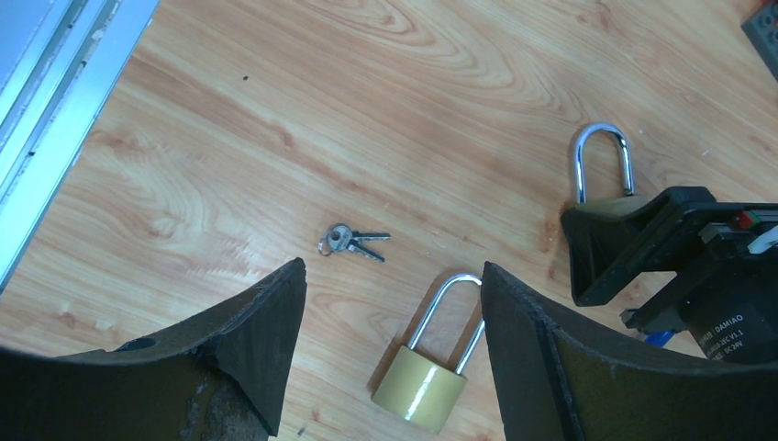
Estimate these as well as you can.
(1) What's the left-right separation from the fingertips to the brass padlock at (x=419, y=390)? Use inches.
Solution: right 0.7
(2) whats the distance to the silver shackle at (x=595, y=128) from the gripper fingers
Use inches.
Solution: 9.8
